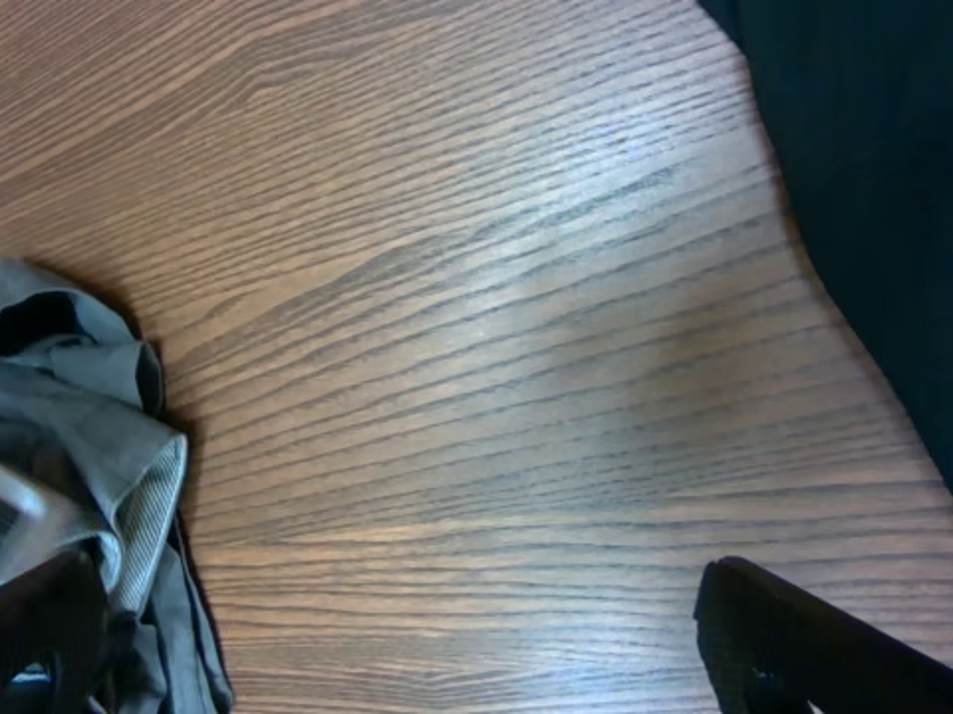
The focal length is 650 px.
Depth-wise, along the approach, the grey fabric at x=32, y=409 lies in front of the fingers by 202mm.
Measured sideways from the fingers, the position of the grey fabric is 181mm to the left.
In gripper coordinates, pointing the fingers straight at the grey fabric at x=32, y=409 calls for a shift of 181mm to the left and 84mm down.
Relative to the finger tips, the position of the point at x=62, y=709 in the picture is lower.
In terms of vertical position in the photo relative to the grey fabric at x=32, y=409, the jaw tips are further down.
